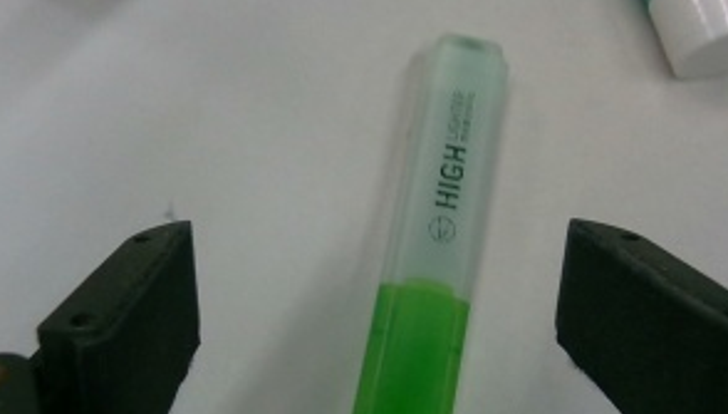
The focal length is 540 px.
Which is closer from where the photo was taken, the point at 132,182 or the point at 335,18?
the point at 132,182

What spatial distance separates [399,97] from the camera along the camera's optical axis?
0.565ft

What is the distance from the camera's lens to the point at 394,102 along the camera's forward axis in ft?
0.562

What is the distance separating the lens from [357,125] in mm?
168

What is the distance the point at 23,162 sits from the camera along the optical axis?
15.5cm

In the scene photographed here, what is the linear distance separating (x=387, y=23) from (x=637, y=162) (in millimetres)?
91

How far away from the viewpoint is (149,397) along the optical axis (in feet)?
0.246

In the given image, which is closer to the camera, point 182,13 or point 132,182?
point 132,182

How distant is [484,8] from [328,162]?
0.260ft

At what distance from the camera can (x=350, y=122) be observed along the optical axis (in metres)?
0.168

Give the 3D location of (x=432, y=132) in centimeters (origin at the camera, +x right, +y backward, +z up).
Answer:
(1.9, -15.3, 2.1)

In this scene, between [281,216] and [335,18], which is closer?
[281,216]

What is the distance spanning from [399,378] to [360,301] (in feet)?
0.087

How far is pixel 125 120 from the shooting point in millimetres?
163

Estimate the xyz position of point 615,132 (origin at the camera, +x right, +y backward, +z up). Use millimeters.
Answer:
(79, -173, 23)

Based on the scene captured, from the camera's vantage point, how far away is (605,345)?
0.295 ft

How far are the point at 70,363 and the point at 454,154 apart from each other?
11.1 cm
